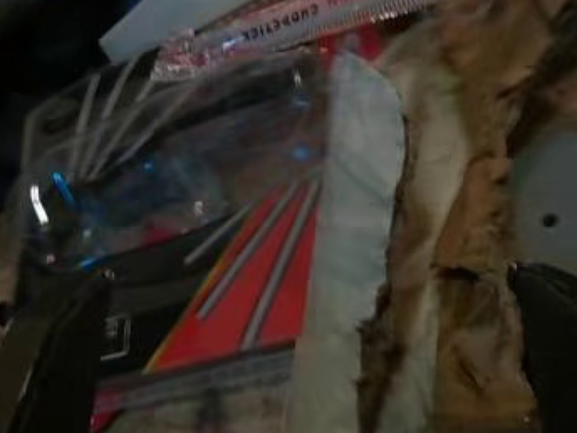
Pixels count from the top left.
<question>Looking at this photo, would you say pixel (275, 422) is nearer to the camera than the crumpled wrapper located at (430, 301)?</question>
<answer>nope</answer>
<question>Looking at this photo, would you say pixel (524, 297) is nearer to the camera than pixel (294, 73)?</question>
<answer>yep</answer>
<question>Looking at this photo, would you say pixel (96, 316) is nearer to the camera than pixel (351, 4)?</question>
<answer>yep</answer>
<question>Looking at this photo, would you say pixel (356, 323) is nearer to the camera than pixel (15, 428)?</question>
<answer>nope</answer>
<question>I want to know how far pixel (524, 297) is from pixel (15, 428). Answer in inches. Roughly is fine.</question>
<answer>approx. 3 inches</answer>
